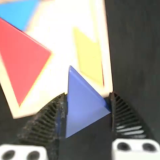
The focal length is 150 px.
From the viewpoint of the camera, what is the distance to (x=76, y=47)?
168 millimetres

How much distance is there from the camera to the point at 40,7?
5.76 inches

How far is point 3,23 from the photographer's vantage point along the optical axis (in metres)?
0.144

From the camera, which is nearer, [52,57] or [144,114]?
[52,57]

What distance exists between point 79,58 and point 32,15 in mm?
64

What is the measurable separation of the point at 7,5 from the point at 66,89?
102 millimetres

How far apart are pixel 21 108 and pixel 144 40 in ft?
0.554

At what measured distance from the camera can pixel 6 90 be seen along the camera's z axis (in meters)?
0.167

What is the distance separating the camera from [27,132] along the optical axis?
0.291 feet

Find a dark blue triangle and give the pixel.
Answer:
[83,103]

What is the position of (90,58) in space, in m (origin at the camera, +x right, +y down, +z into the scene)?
(0.013, -0.025, 0.174)

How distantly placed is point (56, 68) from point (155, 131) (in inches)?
7.53

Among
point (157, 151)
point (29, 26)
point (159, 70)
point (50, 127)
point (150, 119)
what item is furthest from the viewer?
point (150, 119)

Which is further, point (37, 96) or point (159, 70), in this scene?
point (159, 70)

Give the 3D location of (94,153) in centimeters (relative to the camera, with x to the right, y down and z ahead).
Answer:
(2.2, 11.1, 23.1)

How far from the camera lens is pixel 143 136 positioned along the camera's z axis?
8.2cm

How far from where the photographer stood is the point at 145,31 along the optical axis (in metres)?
0.182

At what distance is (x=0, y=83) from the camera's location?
16.3 cm
